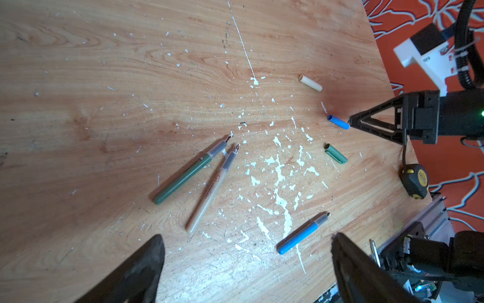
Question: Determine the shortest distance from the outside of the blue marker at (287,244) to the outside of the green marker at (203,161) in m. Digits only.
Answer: 0.15

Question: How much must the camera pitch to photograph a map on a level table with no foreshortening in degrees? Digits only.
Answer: 28

